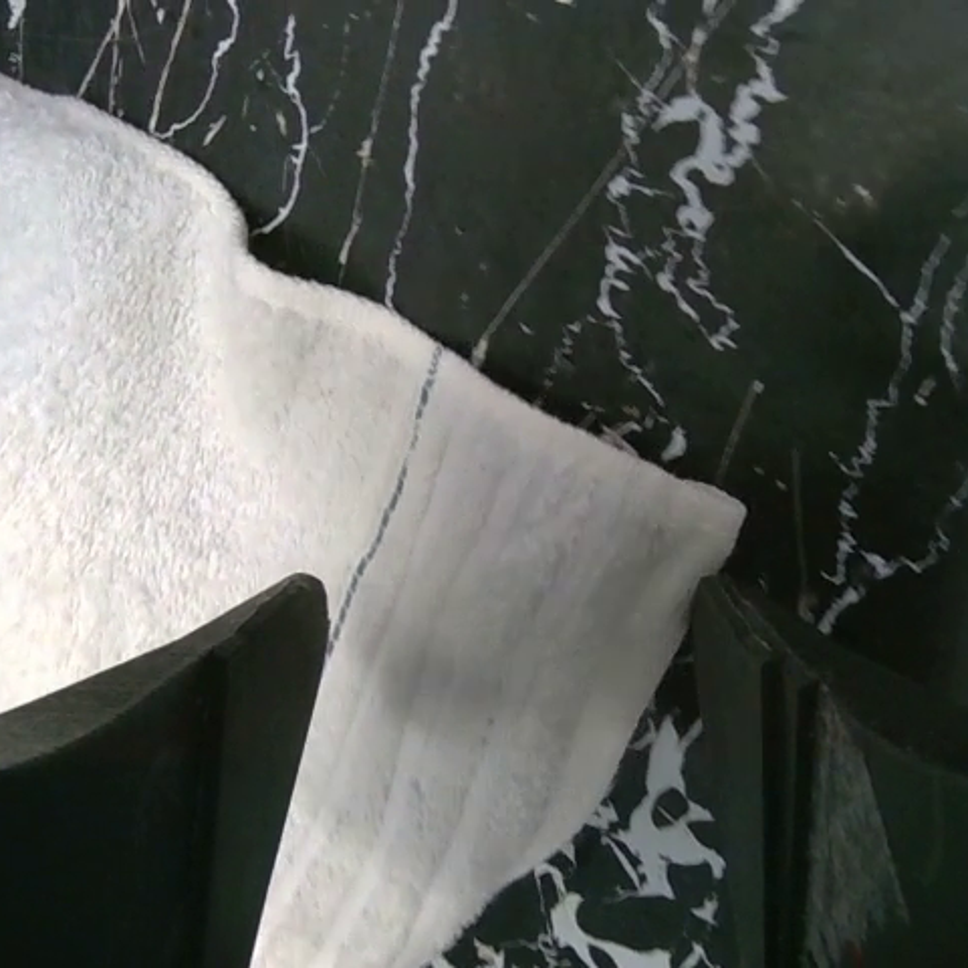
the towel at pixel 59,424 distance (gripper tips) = 11 cm
